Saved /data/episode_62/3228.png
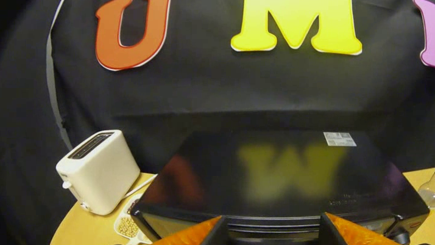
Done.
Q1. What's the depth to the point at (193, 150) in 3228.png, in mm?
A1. approx. 275 mm

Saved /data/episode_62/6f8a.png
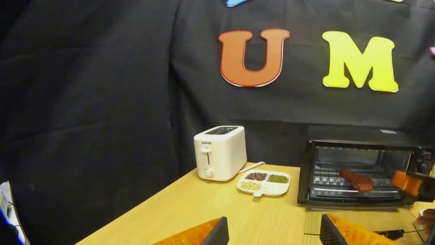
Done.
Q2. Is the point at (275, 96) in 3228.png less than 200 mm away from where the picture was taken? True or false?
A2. false

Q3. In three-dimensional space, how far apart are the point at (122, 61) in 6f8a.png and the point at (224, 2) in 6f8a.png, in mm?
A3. approx. 550 mm

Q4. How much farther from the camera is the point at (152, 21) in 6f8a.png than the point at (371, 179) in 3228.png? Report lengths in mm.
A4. 521 mm

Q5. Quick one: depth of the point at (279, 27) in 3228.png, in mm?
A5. approx. 396 mm

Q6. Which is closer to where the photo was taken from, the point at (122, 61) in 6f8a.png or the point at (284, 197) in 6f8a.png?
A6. the point at (284, 197) in 6f8a.png

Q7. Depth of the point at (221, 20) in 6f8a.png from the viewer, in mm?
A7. approx. 779 mm

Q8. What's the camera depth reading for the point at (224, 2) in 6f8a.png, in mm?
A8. approx. 770 mm

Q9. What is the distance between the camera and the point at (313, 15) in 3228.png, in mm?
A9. approx. 367 mm

